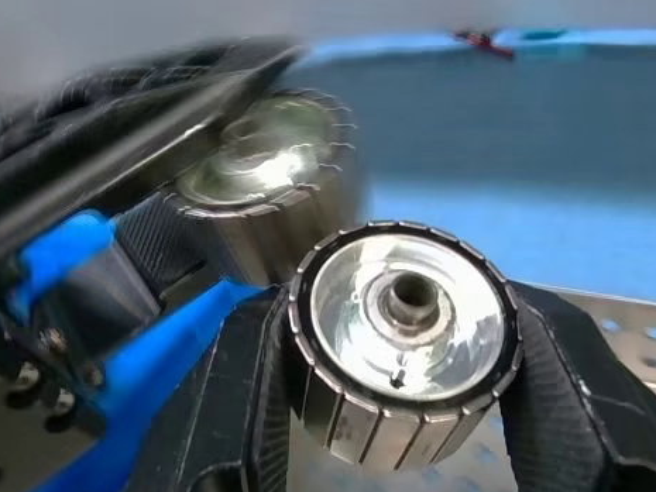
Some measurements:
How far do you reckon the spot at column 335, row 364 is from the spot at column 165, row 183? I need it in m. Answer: About 0.04 m
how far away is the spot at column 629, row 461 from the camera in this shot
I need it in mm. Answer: About 58 mm
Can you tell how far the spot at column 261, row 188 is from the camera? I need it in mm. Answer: About 102 mm
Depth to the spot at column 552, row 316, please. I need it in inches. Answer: About 3 in
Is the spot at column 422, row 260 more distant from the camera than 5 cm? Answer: Yes
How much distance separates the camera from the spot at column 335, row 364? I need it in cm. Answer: About 8 cm
